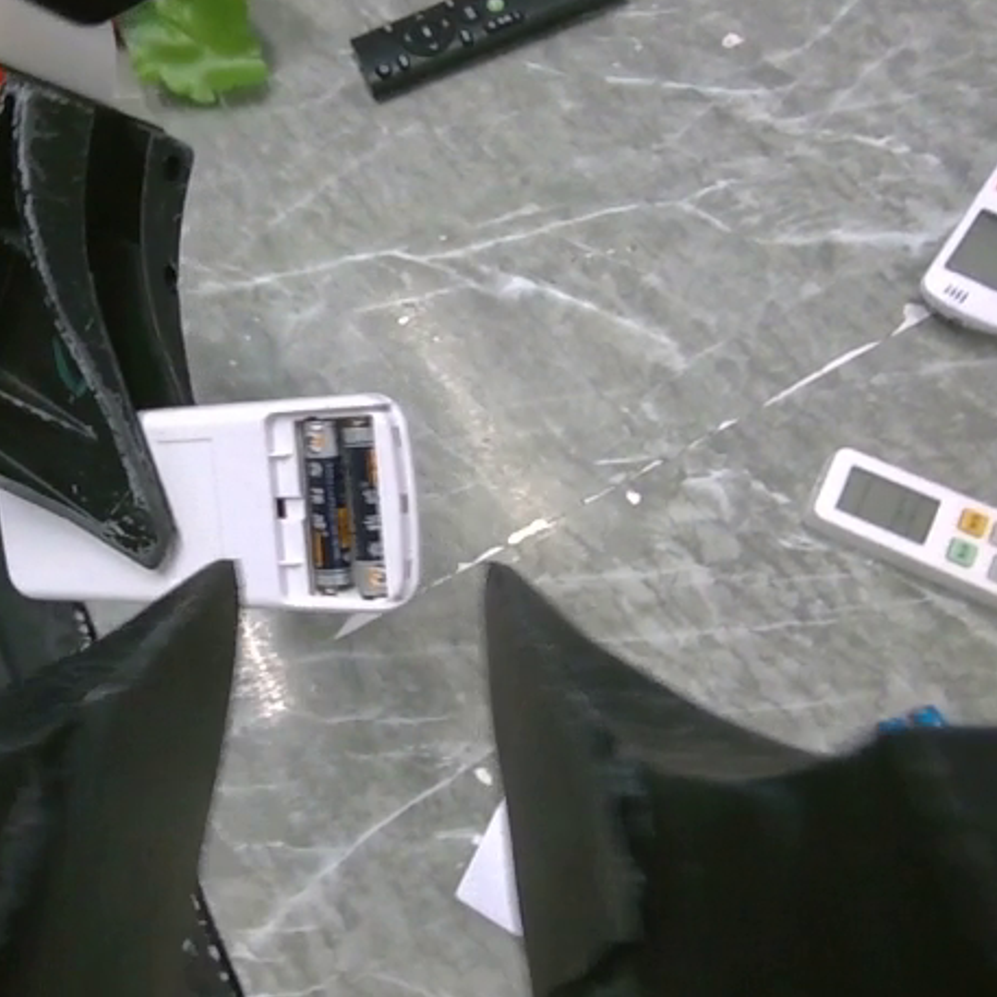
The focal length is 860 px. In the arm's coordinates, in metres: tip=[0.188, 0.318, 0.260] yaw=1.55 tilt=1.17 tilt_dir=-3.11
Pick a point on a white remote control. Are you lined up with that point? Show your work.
White remote control: at (995, 269)
Going straight down, the gripper lands at: (456, 677)
Offset right in the picture: about 0.249 m
Offset up in the picture: about 0.176 m
Picture right, in the arm's axes = (cos(yaw), sin(yaw)) = (cos(1.55), sin(1.55)) = (0.021, 1.000)
Picture up, in the arm's axes = (-sin(yaw), cos(yaw)) = (-1.000, 0.021)
Move = offset right * picture right + offset up * picture up = 0.249 * (0.021, 1.000) + 0.176 * (-1.000, 0.021) = (-0.171, 0.253) m
Target = tip + move = (0.188, 0.318) + (-0.171, 0.253) = (0.017, 0.571) m
Length of the move = sqrt((-0.171)^2 + 0.253^2) = 0.305 m
Lined up (within 0.02 m)? 0.305 >= 0.02, so no
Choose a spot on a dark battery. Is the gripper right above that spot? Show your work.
Dark battery: at (356, 428)
Going straight down, the gripper lands at: (456, 677)
Offset right in the picture: about -0.009 m
Offset up in the picture: about 0.046 m
Picture right, in the arm's axes = (cos(yaw), sin(yaw)) = (cos(1.55), sin(1.55)) = (0.021, 1.000)
Picture up, in the arm's axes = (-sin(yaw), cos(yaw)) = (-1.000, 0.021)
Move = offset right * picture right + offset up * picture up = -0.009 * (0.021, 1.000) + 0.046 * (-1.000, 0.021) = (-0.046, -0.008) m
Target = tip + move = (0.188, 0.318) + (-0.046, -0.008) = (0.142, 0.310) m
Length of the move = sqrt((-0.046)^2 + (-0.008)^2) = 0.047 m
Lined up (within 0.02 m)? 0.047 >= 0.02, so no
